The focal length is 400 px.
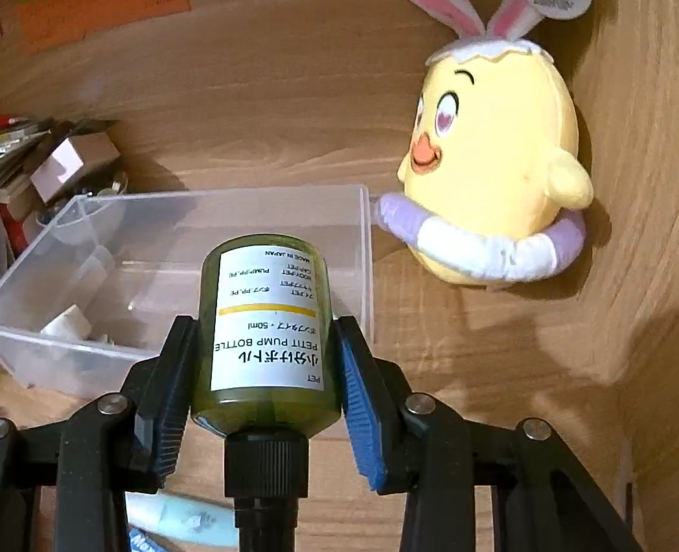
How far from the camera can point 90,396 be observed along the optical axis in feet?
0.761

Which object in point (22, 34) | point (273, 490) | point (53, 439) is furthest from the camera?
point (22, 34)

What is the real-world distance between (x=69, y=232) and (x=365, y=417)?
31.8 centimetres

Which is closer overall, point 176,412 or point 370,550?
point 176,412

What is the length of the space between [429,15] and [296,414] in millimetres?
330

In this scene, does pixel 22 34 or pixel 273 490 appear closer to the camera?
pixel 273 490

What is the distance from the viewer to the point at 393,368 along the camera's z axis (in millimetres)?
100

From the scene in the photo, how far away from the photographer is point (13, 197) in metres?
0.296

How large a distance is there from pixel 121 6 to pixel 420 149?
0.302 meters

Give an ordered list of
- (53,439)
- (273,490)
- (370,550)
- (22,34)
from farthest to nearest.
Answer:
(22,34), (370,550), (273,490), (53,439)

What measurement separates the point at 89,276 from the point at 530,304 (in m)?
0.377

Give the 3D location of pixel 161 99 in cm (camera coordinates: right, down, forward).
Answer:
(-17.2, -17.4, 33.7)

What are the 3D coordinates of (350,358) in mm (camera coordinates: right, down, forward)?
(3, 21, 100)

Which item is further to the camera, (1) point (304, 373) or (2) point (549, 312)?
(2) point (549, 312)

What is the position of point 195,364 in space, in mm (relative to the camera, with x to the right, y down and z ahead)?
(-36, 24, 97)

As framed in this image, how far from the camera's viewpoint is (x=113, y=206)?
30.0cm

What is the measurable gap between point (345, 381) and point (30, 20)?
460mm

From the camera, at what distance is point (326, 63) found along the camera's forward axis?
12.53 inches

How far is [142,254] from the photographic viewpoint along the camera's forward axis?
0.338 m

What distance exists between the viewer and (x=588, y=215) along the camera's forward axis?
10.28 inches

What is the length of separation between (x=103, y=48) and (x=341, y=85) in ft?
0.788

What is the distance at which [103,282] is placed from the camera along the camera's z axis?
326 mm

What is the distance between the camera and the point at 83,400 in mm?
234
